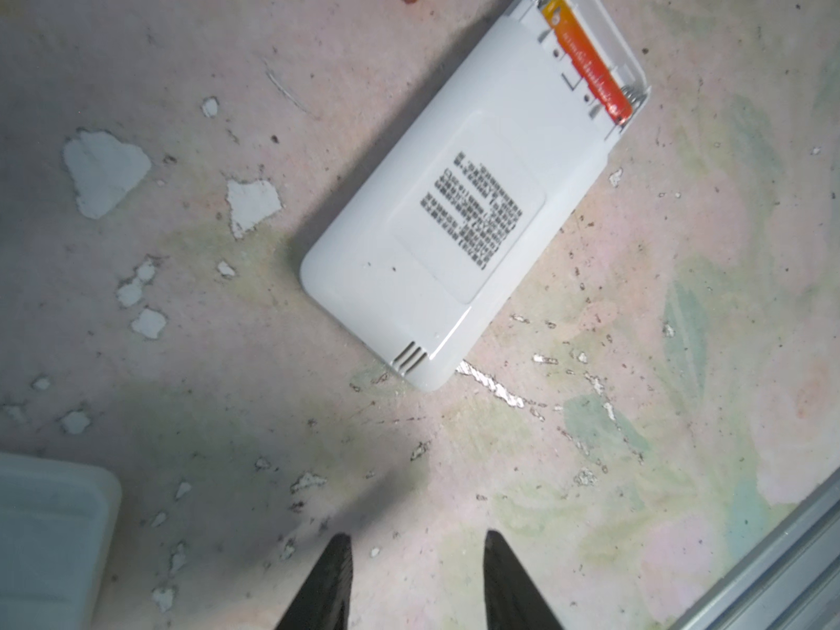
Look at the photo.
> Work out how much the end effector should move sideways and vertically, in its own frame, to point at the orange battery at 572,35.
5.2 centimetres right / 11.9 centimetres up.
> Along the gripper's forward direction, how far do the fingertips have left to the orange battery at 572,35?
7.8 centimetres.
